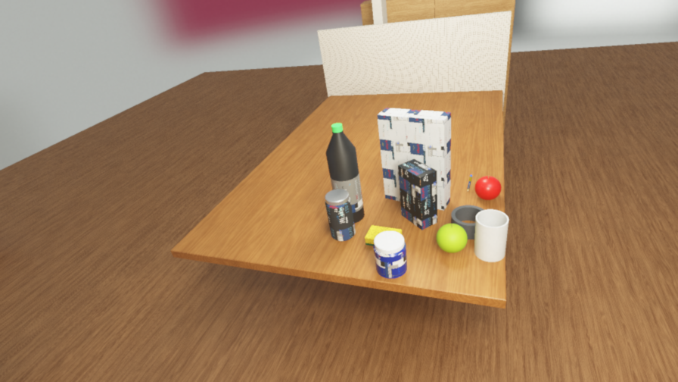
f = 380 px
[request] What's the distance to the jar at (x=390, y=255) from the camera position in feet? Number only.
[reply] 3.0
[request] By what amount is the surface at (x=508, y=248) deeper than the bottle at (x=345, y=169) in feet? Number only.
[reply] 2.6
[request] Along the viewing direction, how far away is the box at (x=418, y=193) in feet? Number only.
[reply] 3.4
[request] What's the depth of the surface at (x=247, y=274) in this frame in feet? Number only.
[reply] 6.6
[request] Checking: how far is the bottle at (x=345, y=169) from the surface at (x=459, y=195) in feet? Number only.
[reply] 1.3
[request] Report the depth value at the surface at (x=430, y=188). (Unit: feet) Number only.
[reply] 3.4
